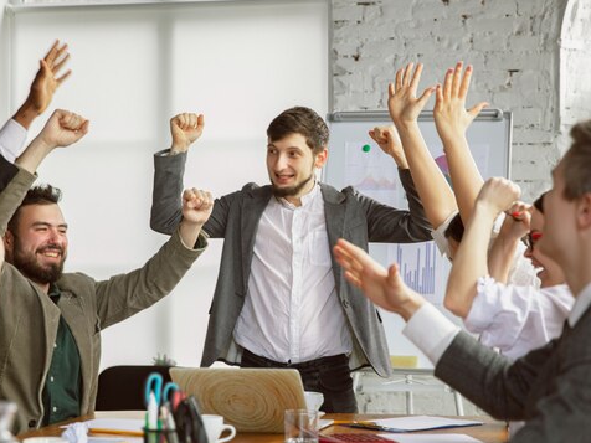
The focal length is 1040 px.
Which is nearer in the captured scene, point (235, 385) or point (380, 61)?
point (235, 385)

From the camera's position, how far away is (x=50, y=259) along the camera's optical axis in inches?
124

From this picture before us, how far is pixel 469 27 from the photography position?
16.1 ft

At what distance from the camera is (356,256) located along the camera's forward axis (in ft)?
5.87

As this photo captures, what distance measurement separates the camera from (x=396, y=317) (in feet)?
15.7

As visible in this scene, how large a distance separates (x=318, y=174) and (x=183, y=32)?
1095mm

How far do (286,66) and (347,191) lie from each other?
1.72m

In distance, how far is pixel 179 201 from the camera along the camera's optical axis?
12.1ft

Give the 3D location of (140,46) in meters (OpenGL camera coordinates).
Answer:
(-0.82, 0.92, -5.47)

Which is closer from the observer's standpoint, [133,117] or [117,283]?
[117,283]

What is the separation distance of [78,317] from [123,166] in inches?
95.1

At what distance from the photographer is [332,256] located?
12.1 feet

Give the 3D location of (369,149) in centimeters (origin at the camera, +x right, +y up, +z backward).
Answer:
(34, 33, -476)

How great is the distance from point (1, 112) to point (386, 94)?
6.84 feet

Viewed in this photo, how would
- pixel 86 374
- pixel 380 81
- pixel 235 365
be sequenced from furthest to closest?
pixel 380 81
pixel 235 365
pixel 86 374

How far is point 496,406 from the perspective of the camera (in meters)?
1.69

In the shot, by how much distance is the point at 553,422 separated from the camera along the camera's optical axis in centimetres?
132

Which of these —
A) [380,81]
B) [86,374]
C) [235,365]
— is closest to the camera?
[86,374]

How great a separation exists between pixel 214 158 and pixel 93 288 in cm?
210

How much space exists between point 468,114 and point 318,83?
2.58 metres

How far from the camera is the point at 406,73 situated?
289cm

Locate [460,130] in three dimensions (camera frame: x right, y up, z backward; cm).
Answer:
(41, 23, -260)

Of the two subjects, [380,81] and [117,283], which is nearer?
[117,283]
